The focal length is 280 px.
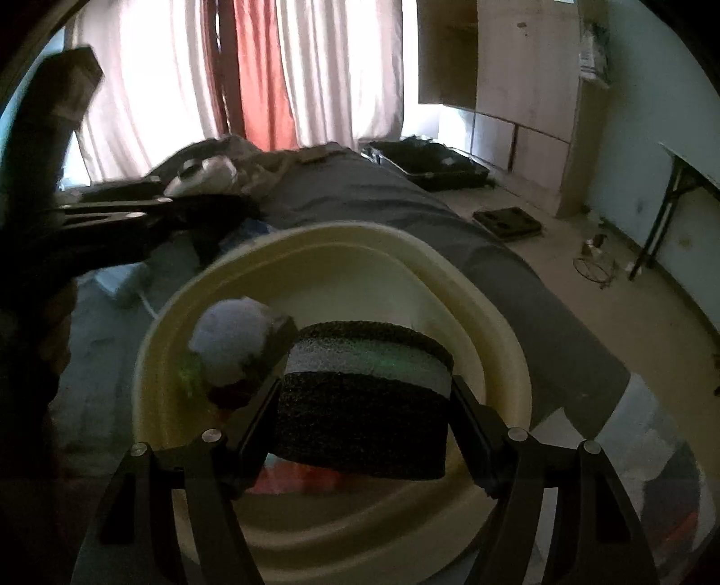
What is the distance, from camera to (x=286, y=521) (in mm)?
132

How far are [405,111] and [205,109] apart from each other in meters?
1.372

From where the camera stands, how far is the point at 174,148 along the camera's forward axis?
3.708 ft

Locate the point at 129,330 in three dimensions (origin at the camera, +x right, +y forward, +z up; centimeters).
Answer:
(-28.1, 25.9, -2.2)

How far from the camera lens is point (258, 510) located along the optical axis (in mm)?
136

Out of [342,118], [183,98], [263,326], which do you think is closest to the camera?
[263,326]

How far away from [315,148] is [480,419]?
0.547 meters

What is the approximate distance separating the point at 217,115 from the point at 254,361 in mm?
1601

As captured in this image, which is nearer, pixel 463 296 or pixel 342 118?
pixel 463 296

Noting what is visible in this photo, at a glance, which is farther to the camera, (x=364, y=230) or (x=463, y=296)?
(x=364, y=230)

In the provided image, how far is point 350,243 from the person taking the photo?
254 millimetres

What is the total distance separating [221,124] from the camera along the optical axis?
1.158 meters

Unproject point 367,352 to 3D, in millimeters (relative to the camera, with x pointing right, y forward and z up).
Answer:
(2, 90, -13)

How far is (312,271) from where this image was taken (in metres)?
0.259

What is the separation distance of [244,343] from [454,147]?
7.018 feet

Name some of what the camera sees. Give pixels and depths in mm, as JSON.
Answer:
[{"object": "scouring sponge", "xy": [360, 405], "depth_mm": 81}, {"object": "grey-covered bed", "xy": [405, 198], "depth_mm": 358}]

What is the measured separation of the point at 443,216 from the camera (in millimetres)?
325

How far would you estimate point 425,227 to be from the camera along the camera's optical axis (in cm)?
31.0
